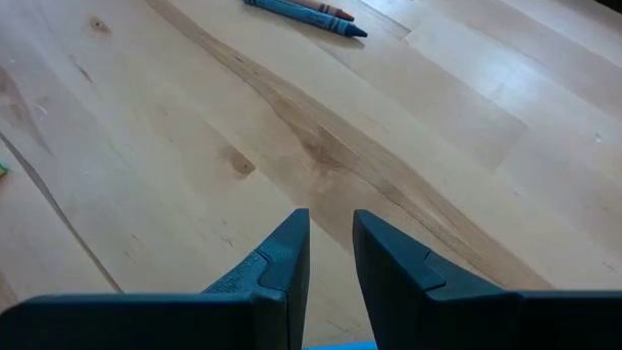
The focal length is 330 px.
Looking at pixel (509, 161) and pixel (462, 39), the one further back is pixel (462, 39).
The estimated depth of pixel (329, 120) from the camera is 19.4 cm.
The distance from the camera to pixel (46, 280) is 15.2 cm.
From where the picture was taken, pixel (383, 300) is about 8.1 cm away.
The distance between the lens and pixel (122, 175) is 17.6 cm.
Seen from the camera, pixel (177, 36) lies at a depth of 22.0 cm.
